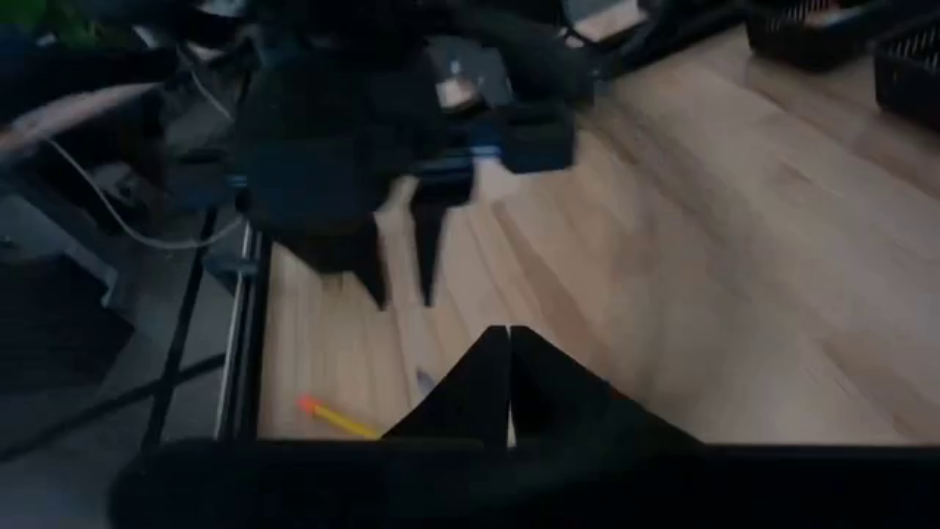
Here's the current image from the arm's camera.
Q: How far ahead, along the approach direction, is the yellow pencil at (x=312, y=406) from the gripper fingers? In cm, please. Use a full sentence.
A: The approach-axis offset between the TCP and the yellow pencil at (x=312, y=406) is 21.4 cm.
Q: Robot, how far up or down in your own frame do you need to shift to line up with the yellow pencil at (x=312, y=406)? In cm, please. Use a full sentence.
A: In the wrist view, the vertical jog that puts the tool tip in line with the yellow pencil at (x=312, y=406) is 17.1 cm down.
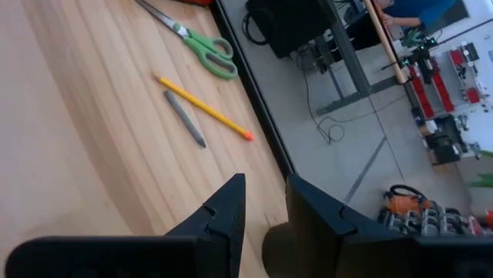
Q: How far ahead, along the approach direction, is the yellow pencil at (x=183, y=93) from the gripper fingers? In cm, please. Use a full sentence.
A: The approach-axis offset between the TCP and the yellow pencil at (x=183, y=93) is 23.9 cm.
